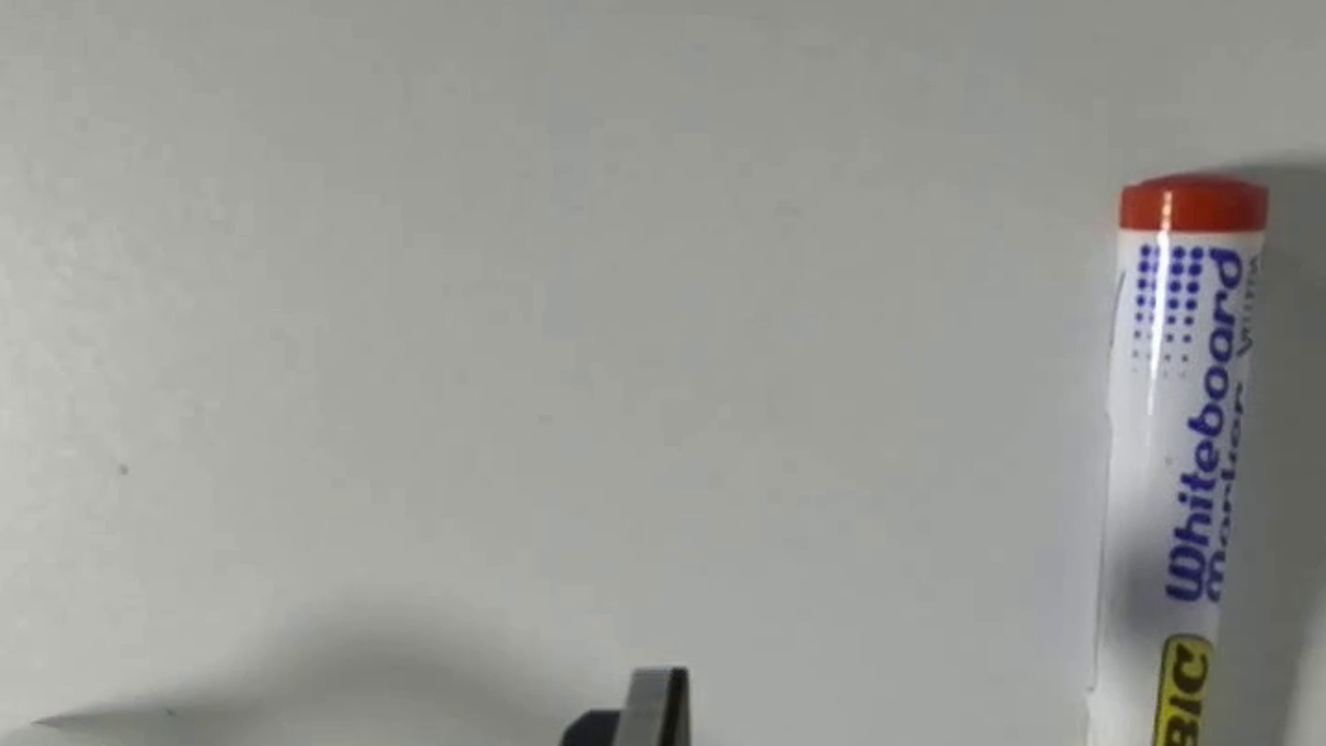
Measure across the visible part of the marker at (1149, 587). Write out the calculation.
Physical size ≈ 1.8 cm
Opposite edges: (1099, 583), (1222, 594)
Size in pixels = √((1222 - 1099)² + (594 - 583)²) = 123 px
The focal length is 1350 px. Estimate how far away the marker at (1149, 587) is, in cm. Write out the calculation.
Distance = focal length × physical size / size in pixels = 1350 × 1.8 / 123 = 19.8 cm
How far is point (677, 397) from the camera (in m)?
0.218
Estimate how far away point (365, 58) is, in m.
0.205
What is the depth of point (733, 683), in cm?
23.3
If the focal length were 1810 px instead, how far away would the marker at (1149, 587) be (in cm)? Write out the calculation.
Distance = focal length × physical size / size in pixels = 1810 × 1.8 / 123 = 26.5 cm
